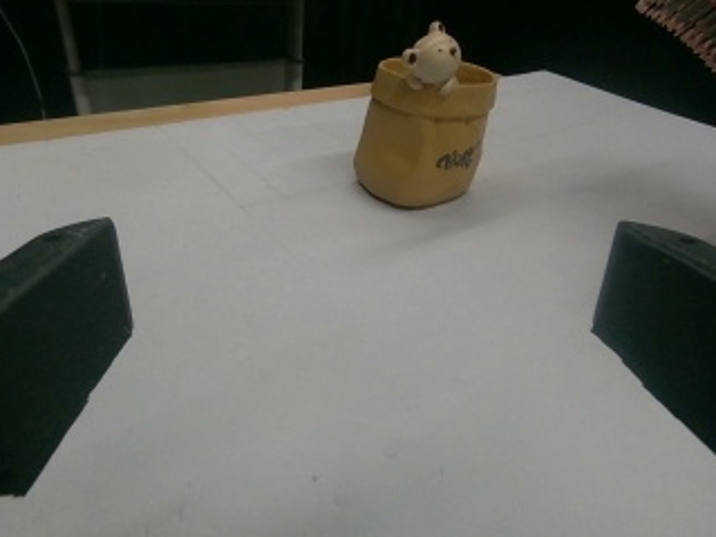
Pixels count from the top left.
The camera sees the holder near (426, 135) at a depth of 11.2 inches.
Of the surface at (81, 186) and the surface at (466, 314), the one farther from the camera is the surface at (81, 186).
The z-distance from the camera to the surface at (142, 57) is 58.9 inches.
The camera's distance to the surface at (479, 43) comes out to 57.1 inches.
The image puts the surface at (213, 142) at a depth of 14.5 inches.
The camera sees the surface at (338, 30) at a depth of 85.4 inches.
